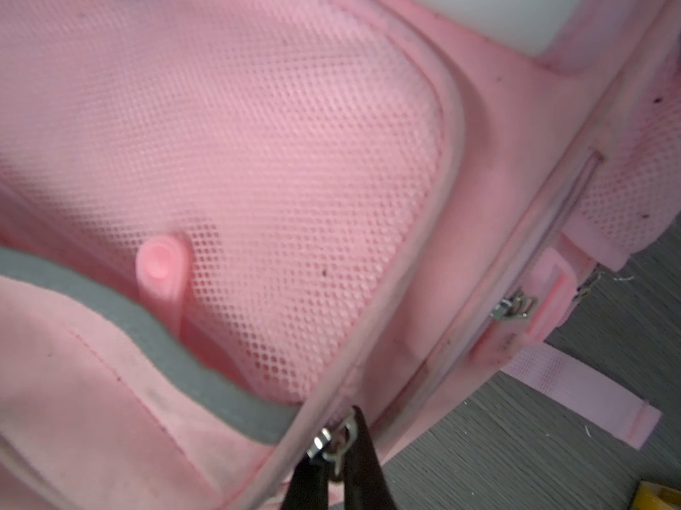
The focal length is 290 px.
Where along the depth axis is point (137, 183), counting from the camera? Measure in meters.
Around 0.08 m.

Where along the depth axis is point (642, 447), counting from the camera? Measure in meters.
Around 0.17 m.

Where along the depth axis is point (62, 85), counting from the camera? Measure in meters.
Around 0.09 m.

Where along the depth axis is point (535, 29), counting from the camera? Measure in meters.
Around 0.06 m.

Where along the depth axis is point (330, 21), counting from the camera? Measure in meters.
Around 0.07 m.

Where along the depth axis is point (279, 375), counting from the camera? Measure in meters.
Around 0.07 m.

